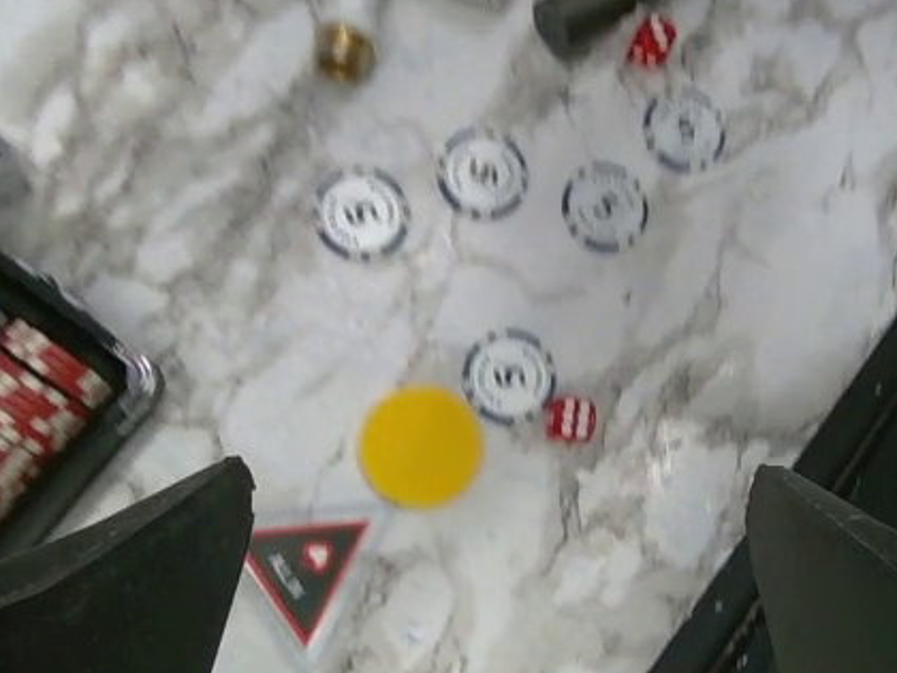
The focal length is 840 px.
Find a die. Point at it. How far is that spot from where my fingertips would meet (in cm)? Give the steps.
Where the fingertips would meet: pixel (497, 487), depth ≈ 14.9 cm
Die: pixel (652, 41), depth ≈ 38.8 cm
Ahead = object depth − fingertip depth = 38.8 − 14.9 = 23.9 cm
Right of the fingertips ≈ 6.2 cm
Down from the fingertips ≈ -17.7 cm
Straight-line distance = √(ahead² + right² + down²) = √(23.9² + 6.2² + (-17.7)²) = 30.4 cm
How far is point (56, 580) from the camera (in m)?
0.092
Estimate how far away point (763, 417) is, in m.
0.381
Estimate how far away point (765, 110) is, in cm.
40.5
